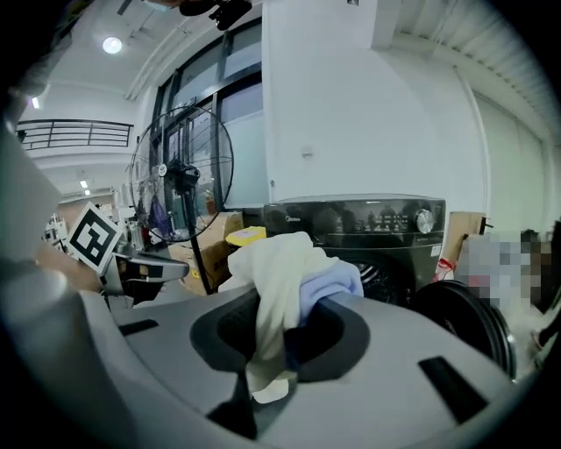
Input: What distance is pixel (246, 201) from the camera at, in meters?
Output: 1.760
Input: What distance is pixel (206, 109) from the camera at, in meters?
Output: 1.632
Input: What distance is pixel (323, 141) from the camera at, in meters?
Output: 0.988
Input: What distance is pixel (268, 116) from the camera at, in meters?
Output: 1.064
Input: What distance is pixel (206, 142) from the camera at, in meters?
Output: 1.775
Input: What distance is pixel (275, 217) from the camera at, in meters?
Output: 0.431
